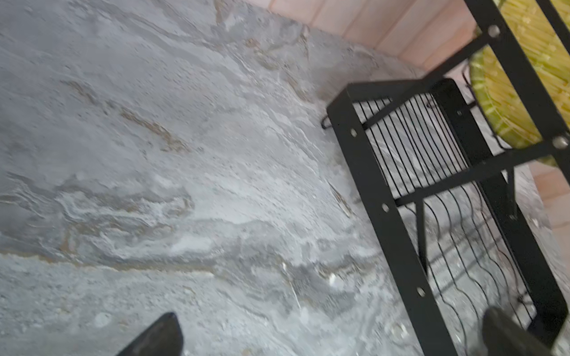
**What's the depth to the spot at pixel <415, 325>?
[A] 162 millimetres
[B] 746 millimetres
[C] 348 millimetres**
[C] 348 millimetres

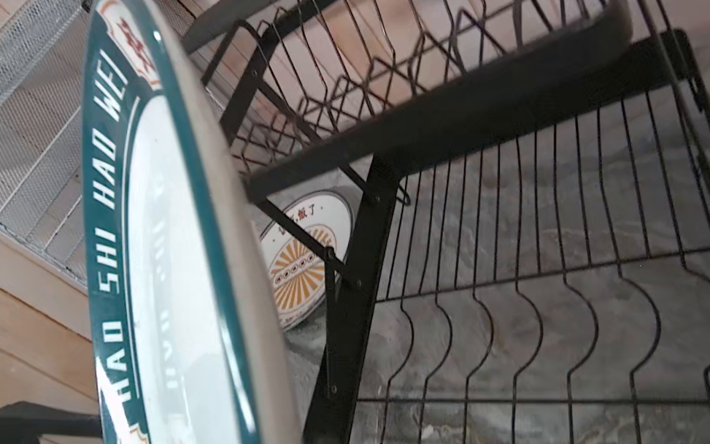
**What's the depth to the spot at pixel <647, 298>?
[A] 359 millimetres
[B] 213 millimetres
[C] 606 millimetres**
[A] 359 millimetres

